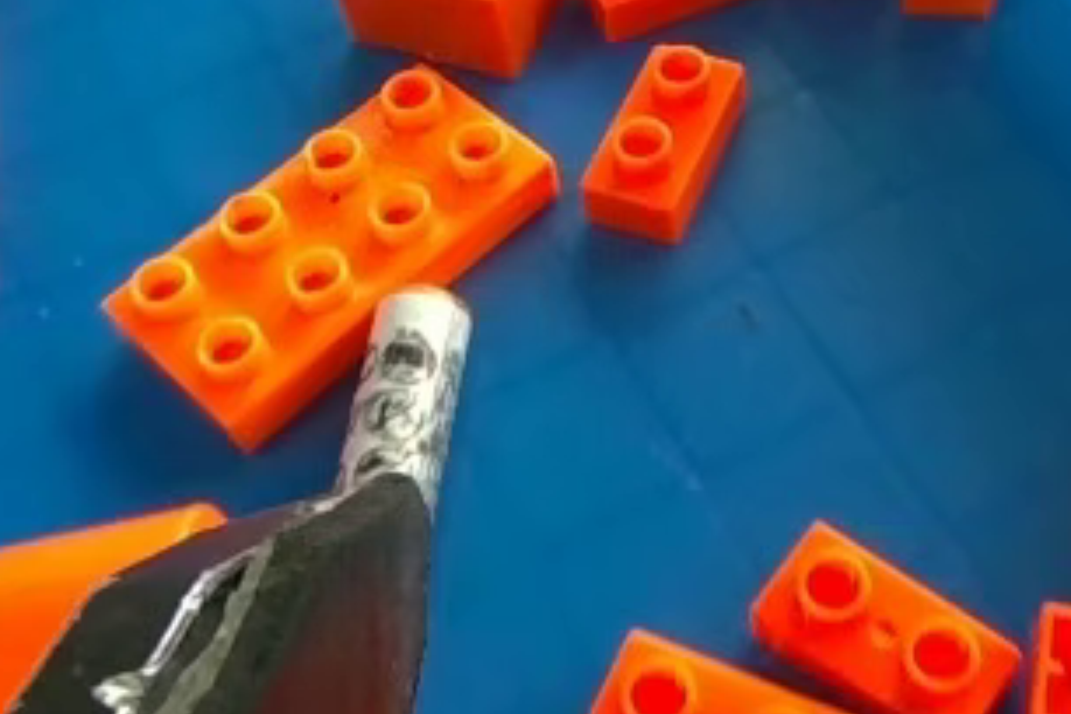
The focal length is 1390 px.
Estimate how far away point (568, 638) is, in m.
0.172
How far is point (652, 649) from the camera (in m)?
0.164
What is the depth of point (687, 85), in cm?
20.6
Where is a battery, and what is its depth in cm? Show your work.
Position in the image: (400, 393)
Opposite edges: (359, 389), (458, 410)
Size in pixels = sqrt((458 - 359)^2 + (410 - 389)^2) = 101 px
True size ≈ 1.3 cm
Distance = focal length * true size / size in pixels = 1390 * 1.3 / 101 = 17.9 cm
